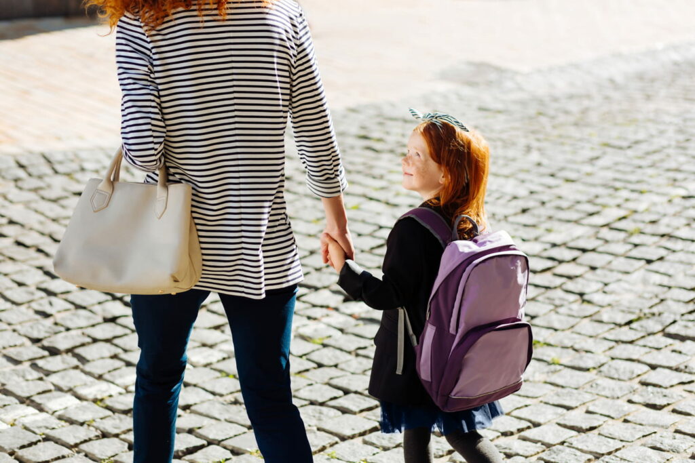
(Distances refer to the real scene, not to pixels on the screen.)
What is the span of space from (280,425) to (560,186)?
29.6ft

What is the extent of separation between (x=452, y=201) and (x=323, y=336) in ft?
13.2

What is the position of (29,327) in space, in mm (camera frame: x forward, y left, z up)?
(9086, 1597, -484)

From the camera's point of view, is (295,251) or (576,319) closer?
(295,251)

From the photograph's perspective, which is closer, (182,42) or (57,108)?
(182,42)

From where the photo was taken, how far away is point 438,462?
6820 mm

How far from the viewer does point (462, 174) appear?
5254 mm

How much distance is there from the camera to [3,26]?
864 inches

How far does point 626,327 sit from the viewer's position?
30.5ft

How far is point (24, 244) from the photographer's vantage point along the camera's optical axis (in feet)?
36.3

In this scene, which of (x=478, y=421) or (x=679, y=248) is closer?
(x=478, y=421)

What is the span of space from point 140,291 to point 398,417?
109cm

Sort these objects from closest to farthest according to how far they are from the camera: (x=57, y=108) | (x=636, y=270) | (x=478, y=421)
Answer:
(x=478, y=421) → (x=636, y=270) → (x=57, y=108)

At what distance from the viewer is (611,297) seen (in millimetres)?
10031

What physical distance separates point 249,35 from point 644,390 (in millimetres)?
3914

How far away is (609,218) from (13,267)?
421 centimetres

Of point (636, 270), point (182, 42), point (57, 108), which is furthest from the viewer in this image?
point (57, 108)

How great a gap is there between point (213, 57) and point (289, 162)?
999 centimetres

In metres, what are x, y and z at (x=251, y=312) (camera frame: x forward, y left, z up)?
(4.93, 0.26, -0.22)

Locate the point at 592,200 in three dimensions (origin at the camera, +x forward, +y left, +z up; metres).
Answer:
(13.13, -1.78, 0.22)

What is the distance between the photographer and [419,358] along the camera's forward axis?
5176mm

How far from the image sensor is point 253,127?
472 cm

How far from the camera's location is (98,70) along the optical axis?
64.2ft
